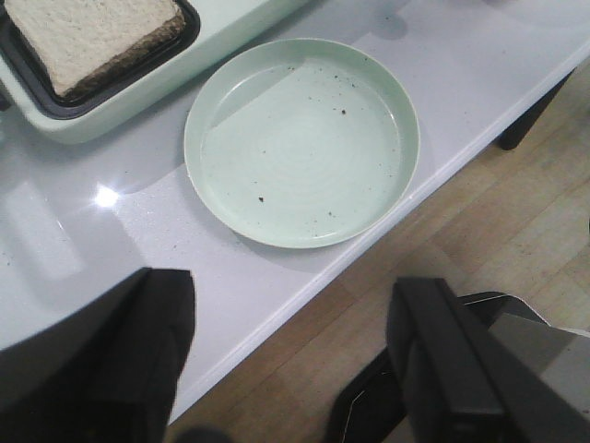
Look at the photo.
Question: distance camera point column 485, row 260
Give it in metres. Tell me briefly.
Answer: Close to 1.115 m.

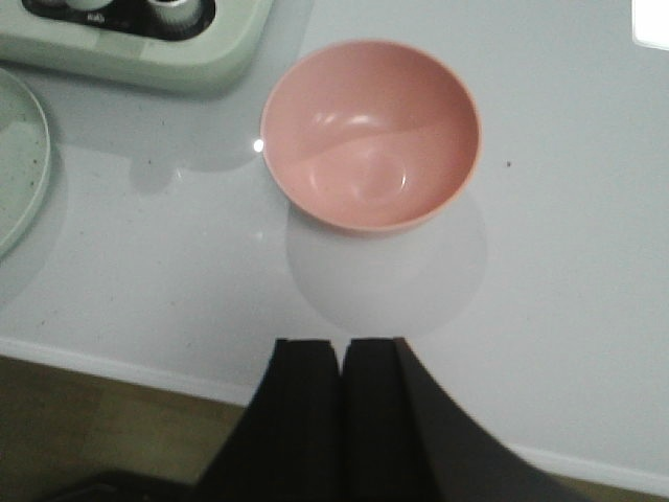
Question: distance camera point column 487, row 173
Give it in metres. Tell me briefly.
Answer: Close to 0.368 m.

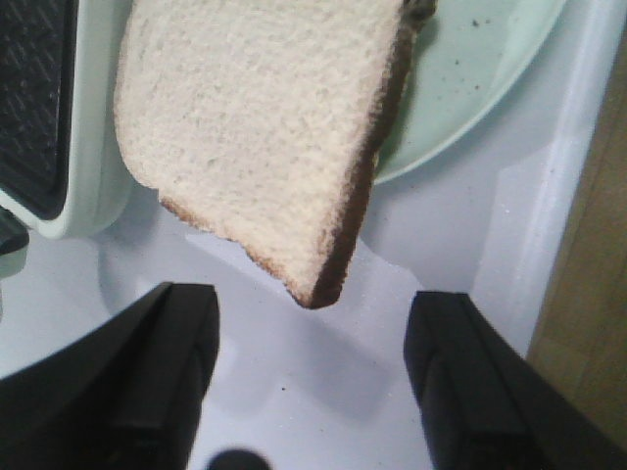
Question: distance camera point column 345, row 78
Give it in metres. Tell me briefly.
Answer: Close to 0.155 m.

